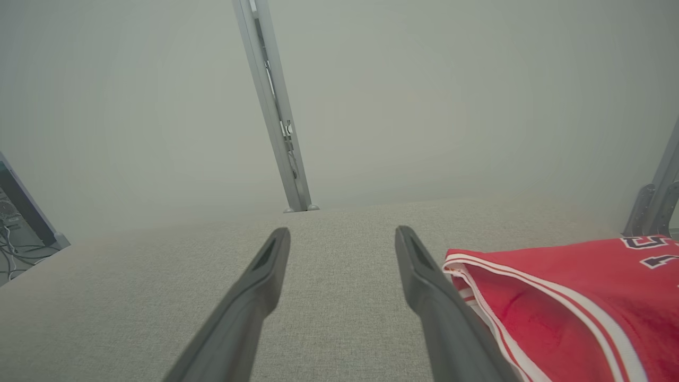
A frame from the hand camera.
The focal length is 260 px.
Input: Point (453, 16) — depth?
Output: ~559 mm
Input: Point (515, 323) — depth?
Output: ~201 mm
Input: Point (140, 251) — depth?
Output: ~460 mm
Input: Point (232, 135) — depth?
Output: ~741 mm
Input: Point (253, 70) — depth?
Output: ~656 mm
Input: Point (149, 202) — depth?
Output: ~886 mm
